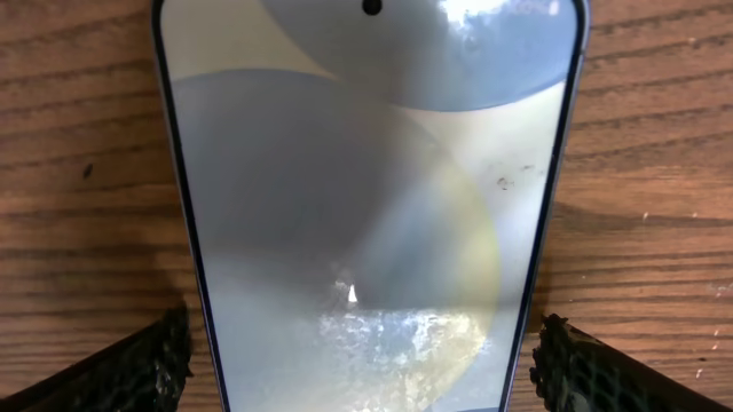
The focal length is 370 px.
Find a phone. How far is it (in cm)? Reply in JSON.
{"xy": [368, 112], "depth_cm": 7.0}
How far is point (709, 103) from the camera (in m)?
0.080
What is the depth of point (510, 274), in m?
0.087
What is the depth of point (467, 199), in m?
0.078
